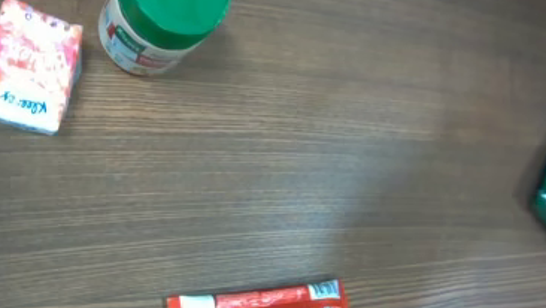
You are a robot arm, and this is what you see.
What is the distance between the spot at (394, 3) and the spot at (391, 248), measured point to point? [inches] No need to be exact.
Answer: Roughly 9 inches.
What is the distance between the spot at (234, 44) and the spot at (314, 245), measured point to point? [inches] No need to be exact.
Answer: Roughly 7 inches.
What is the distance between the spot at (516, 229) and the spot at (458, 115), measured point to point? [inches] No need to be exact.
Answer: Roughly 5 inches.
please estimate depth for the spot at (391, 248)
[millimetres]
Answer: Maybe 456 millimetres.
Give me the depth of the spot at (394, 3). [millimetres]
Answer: Its depth is about 509 millimetres.
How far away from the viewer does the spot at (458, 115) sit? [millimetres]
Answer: Estimated at 532 millimetres.
